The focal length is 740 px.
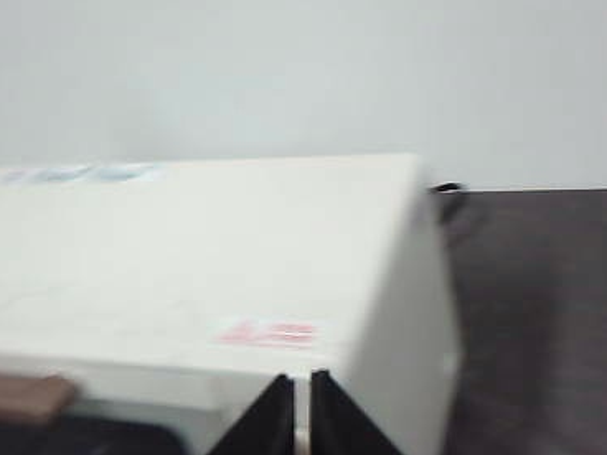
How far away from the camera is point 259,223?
17.44 inches

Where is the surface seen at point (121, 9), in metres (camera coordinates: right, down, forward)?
(-0.192, -0.231, 0.782)

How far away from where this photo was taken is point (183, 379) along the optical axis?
1.163ft

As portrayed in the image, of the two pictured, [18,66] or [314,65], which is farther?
[18,66]

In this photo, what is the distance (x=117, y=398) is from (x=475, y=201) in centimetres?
50.0

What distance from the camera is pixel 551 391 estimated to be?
55.1 centimetres

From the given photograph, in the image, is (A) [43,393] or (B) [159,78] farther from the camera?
(B) [159,78]

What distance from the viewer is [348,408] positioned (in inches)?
4.22

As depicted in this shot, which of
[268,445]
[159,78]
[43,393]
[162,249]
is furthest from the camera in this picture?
[159,78]

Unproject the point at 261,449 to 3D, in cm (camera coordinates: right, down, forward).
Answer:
(-0.5, 2.8, 9.4)

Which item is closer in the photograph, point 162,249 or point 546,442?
point 162,249

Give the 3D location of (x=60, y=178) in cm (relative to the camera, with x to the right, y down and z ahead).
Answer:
(-18.6, -3.7, 56.6)

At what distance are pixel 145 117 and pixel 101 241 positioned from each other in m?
0.412

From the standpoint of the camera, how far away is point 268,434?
0.098 m

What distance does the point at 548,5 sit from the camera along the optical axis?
66.2 cm

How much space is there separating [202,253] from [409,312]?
0.407 ft

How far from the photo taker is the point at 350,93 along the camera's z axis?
0.767 metres

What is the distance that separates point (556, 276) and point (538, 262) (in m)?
0.023

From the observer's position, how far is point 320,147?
0.814 m

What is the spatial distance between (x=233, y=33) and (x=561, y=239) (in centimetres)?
38.3

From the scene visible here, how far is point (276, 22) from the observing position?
0.743 meters

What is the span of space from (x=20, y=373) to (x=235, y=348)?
0.129 metres

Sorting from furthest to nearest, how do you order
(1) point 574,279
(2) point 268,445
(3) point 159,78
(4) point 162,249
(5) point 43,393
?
(3) point 159,78
(1) point 574,279
(4) point 162,249
(5) point 43,393
(2) point 268,445
